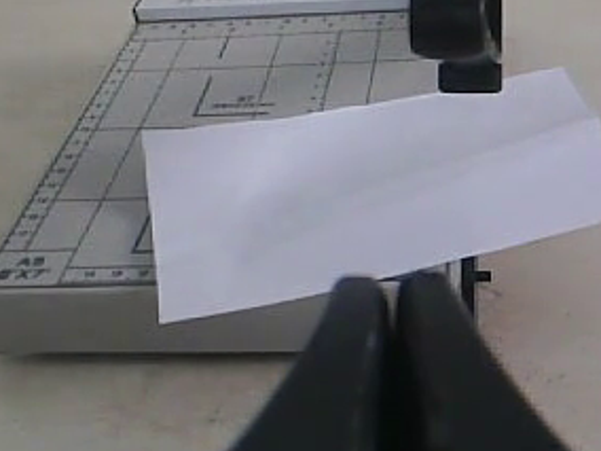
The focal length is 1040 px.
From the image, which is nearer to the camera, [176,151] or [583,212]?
[583,212]

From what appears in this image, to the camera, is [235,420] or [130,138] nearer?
[235,420]

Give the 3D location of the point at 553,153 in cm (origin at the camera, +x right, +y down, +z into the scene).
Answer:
(9.6, -2.7, 39.0)

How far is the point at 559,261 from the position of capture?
16.45 inches

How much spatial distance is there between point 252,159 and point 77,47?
234 mm

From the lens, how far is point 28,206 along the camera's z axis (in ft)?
1.44

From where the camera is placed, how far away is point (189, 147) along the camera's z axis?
43.8 centimetres

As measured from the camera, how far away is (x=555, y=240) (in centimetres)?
42.9

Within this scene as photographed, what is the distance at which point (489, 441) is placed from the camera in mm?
84

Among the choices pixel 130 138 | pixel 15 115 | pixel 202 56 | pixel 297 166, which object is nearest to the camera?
pixel 297 166

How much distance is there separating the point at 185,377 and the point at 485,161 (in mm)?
138

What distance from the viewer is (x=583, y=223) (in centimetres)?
36.1

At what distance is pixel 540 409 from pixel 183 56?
255 mm

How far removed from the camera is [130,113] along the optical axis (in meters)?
0.48

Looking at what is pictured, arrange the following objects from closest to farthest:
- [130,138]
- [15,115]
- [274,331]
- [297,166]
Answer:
1. [274,331]
2. [297,166]
3. [130,138]
4. [15,115]

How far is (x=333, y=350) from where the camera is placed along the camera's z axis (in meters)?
0.10

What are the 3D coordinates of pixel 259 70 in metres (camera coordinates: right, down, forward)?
(-0.020, -0.073, 0.496)

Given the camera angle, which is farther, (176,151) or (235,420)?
(176,151)

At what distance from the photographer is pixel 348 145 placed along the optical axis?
1.394ft

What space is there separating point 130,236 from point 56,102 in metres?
0.19

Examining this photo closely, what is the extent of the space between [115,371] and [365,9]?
0.22 metres

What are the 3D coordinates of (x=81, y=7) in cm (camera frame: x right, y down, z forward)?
(-14.0, -13.9, 66.9)

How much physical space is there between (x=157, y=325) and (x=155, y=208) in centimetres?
4.6
